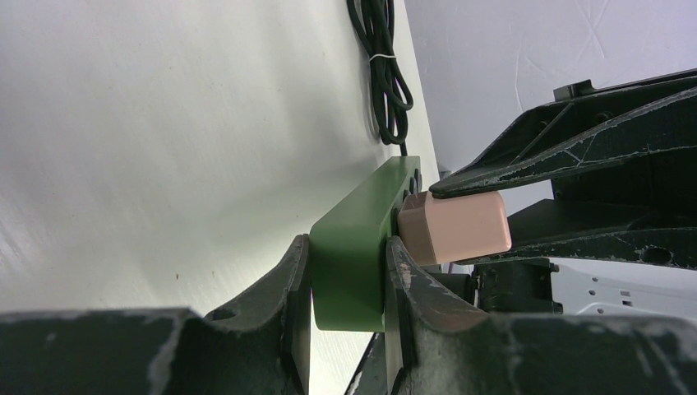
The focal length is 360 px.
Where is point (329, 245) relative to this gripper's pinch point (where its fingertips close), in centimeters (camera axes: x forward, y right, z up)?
(-1.7, -0.7, 0.1)

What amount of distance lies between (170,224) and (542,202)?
19.3cm

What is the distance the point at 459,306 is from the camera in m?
0.08

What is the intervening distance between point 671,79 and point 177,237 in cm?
22.8

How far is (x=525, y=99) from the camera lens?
1.888ft

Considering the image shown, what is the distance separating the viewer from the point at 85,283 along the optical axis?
133 mm

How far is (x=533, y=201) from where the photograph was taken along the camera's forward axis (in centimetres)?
65.6

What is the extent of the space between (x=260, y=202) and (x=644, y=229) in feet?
0.62

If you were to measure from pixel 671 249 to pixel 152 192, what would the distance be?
21.5 cm

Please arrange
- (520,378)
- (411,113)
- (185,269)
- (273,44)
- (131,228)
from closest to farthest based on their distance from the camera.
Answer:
(520,378) → (131,228) → (185,269) → (273,44) → (411,113)

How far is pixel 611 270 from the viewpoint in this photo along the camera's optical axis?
1.176 ft

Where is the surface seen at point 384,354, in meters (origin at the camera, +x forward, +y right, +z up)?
(0.353, 0.030, -0.154)

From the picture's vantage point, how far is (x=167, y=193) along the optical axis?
16.4 centimetres

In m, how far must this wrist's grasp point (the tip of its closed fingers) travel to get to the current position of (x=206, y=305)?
0.09

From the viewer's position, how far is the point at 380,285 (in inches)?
5.27

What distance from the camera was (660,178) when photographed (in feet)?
0.49

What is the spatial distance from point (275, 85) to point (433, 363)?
0.22 metres

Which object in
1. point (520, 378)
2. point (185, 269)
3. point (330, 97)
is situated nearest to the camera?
point (520, 378)

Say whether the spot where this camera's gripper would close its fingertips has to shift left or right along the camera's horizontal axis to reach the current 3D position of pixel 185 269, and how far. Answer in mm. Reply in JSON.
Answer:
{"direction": "left", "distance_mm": 79}

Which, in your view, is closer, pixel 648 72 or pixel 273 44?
pixel 273 44

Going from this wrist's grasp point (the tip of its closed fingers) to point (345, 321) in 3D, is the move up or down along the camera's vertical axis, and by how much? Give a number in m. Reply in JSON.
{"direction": "down", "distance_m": 0.029}

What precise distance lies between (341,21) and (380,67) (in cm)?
5.5

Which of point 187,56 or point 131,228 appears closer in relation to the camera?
point 131,228

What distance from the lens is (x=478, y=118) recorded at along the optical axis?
61.6cm

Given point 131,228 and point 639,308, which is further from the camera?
point 639,308

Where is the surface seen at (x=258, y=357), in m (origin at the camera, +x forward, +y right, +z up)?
(0.054, -0.015, -0.024)

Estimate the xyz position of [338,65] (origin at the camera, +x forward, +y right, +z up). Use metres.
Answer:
(0.318, -0.014, 0.120)
